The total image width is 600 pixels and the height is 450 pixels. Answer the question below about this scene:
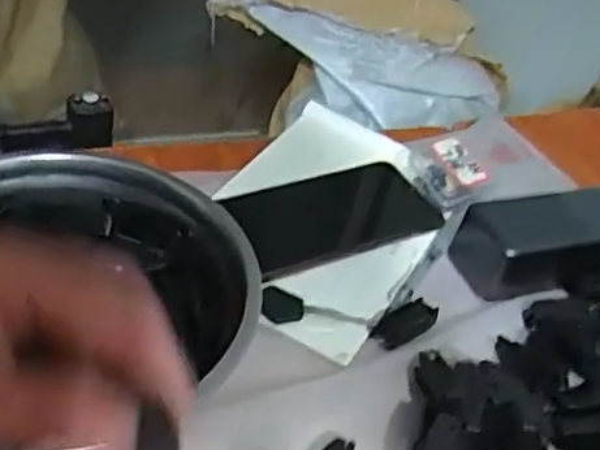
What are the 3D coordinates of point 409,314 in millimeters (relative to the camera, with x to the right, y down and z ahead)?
(69, 56, 461)

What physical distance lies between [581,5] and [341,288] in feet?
3.594

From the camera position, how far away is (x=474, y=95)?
115.2cm

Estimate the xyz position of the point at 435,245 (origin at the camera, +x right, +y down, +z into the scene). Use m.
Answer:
(0.095, 0.014, 0.517)

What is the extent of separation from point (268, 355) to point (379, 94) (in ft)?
2.531

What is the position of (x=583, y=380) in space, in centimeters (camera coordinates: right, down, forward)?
(17.1, 9.4, 44.6)

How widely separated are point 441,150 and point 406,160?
0.028m

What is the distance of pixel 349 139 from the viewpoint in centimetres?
56.9

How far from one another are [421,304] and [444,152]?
0.138 meters

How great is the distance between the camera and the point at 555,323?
0.474 metres

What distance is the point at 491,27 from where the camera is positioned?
1383 mm

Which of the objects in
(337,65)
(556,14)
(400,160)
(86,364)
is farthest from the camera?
(556,14)

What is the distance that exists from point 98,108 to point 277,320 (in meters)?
0.874

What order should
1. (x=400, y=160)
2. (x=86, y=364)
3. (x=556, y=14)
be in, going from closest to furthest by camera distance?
1. (x=86, y=364)
2. (x=400, y=160)
3. (x=556, y=14)

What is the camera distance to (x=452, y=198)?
0.550m

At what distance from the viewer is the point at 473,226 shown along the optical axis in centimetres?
50.0

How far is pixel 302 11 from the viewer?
1096 mm

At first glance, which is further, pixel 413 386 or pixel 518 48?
pixel 518 48

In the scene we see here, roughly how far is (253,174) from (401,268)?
12.5 centimetres

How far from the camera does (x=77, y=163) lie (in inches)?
17.29

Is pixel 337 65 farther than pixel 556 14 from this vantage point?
No

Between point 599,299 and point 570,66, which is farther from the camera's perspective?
point 570,66

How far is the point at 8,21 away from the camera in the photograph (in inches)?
53.21
